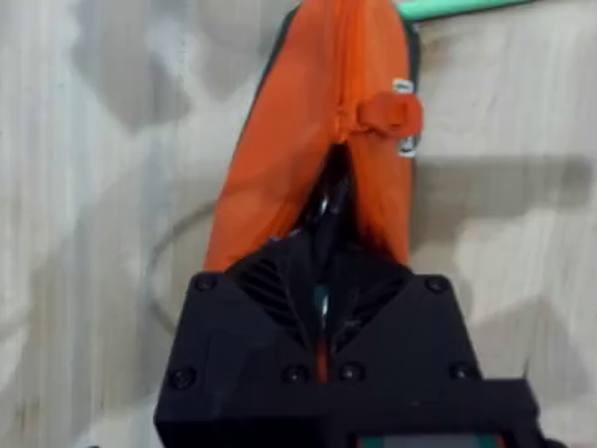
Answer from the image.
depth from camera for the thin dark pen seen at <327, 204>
Approximately 19.1 cm.
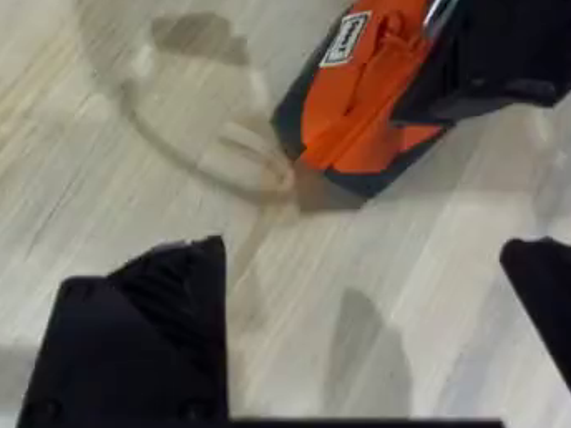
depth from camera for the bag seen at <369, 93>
Approximately 29.7 cm.
